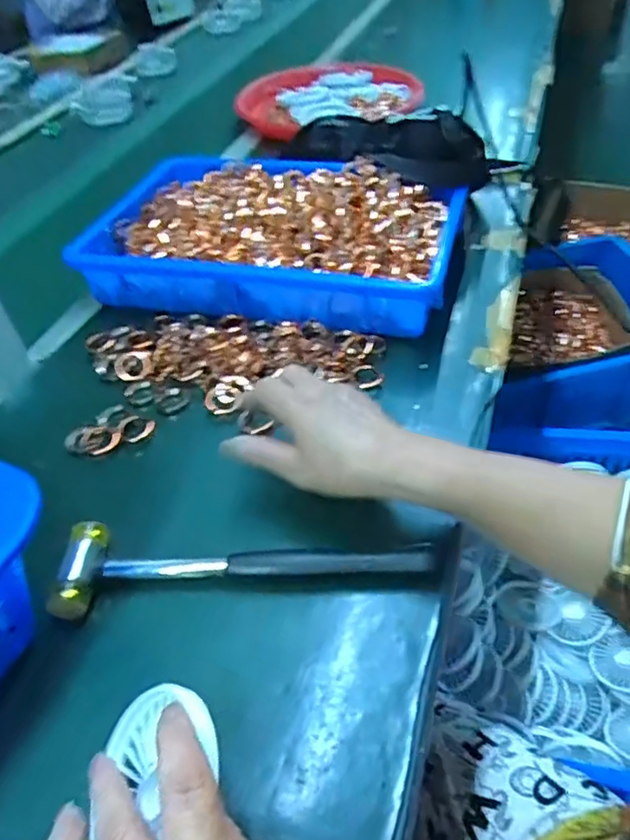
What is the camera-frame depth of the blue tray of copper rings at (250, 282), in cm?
62.8
